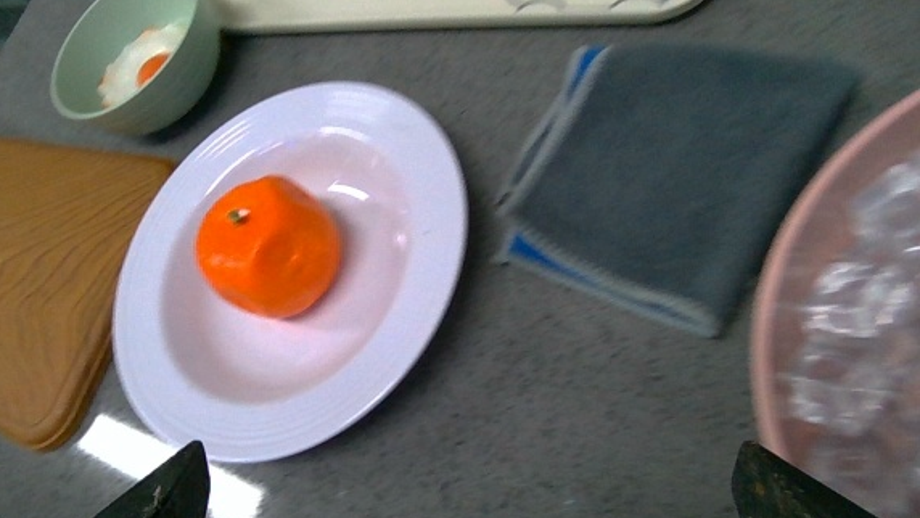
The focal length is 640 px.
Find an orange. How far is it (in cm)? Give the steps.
Location: (267, 246)
Opposite edges: (219, 198), (320, 298)
Size in pixels = √((320 − 219)² + (298 − 198)²) = 142 px
Physical size ≈ 7.5 cm
Depth = focal length × physical size ÷ size in pixels = 640 × 7.5 ÷ 142 = 33.8 cm
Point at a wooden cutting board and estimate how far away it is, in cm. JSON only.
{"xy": [4, 282], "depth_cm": 47.3}
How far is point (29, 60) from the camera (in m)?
0.619
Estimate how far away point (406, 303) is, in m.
0.305
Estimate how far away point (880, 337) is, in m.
0.194
